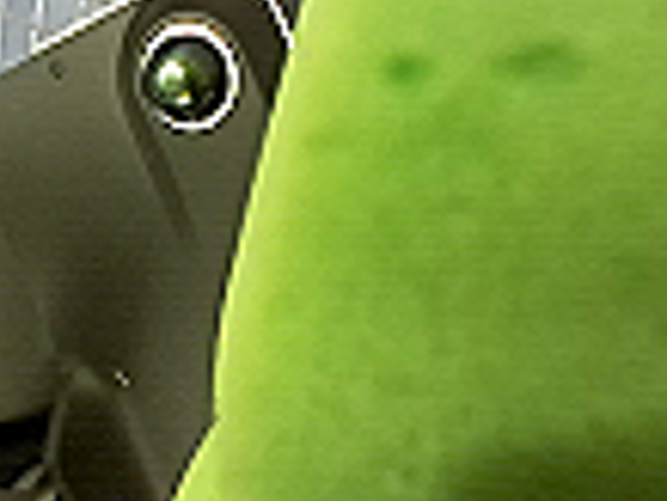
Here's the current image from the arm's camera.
Could you work out the distance between the surface at x=21, y=229 and the surface at x=58, y=345? Tell me briefly.
Answer:
I'd say 0.081 meters.
Could you work out the distance between the surface at x=3, y=143 and the surface at x=143, y=418? Tell me briefly.
Answer:
I'd say 0.194 meters.
Could you work out the distance between the surface at x=119, y=302 and the surface at x=33, y=424? Tell me briefly.
Answer:
I'd say 0.172 meters.
Depth to the surface at x=3, y=143, please. Tell me briefly.
Answer:
0.299 meters, roughly.
What's the distance from my viewpoint to the surface at x=33, y=424? Tell me briefly.
Answer:
I'd estimate 0.392 meters.
From where this photo was taken, how far away is the surface at x=21, y=229? Tell me briefly.
Answer:
That's 0.312 meters.
